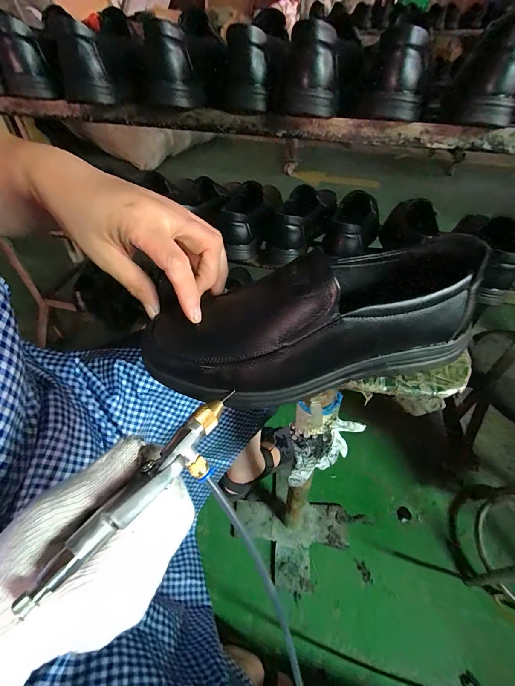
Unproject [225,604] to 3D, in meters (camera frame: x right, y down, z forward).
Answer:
(-0.069, 0.567, 0.672)

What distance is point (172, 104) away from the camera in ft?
1.519

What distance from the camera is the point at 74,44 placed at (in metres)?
0.428

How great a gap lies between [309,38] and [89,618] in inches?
22.72

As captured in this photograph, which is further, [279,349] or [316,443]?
[316,443]

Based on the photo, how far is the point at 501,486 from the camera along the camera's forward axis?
0.831 metres

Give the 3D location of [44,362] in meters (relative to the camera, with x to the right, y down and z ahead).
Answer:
(-0.283, 0.026, 0.412)

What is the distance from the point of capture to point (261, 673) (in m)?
0.516

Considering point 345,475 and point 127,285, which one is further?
point 345,475

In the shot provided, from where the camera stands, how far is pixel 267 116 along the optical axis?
44.8 cm

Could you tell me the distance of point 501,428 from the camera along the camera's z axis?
94.5 centimetres

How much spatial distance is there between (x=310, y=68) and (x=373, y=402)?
2.859ft

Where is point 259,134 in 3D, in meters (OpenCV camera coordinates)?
(0.003, -0.319, 0.476)

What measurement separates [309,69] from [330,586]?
0.946m

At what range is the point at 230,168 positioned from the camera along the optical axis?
22.22 inches

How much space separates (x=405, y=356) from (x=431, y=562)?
754mm

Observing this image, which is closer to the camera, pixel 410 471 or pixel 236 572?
pixel 236 572

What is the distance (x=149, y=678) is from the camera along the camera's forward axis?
0.283 meters

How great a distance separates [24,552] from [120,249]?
0.189 meters

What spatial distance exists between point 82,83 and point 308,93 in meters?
0.331

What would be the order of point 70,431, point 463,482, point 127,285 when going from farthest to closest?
1. point 463,482
2. point 70,431
3. point 127,285

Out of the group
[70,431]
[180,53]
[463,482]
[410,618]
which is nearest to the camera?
[70,431]

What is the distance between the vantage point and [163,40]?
420 millimetres
